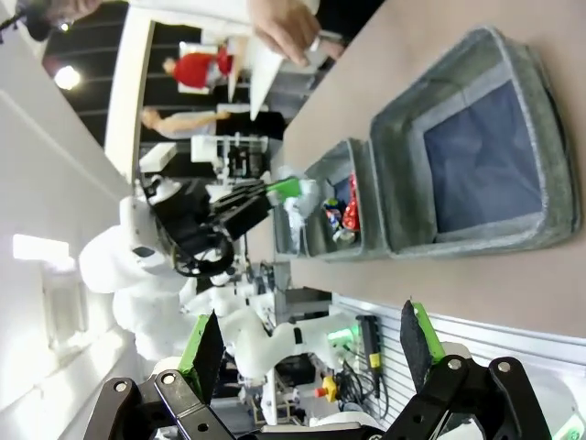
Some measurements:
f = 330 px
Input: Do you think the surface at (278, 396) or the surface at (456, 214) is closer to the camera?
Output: the surface at (456, 214)
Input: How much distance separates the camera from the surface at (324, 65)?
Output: 2.96 m
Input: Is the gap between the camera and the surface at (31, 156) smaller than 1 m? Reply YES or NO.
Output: NO
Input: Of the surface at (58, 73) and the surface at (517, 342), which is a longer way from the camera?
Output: the surface at (58, 73)
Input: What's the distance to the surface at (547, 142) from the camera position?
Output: 0.23 m
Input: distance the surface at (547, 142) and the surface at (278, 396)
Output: 2.25 m
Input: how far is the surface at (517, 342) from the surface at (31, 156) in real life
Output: 3.05 m
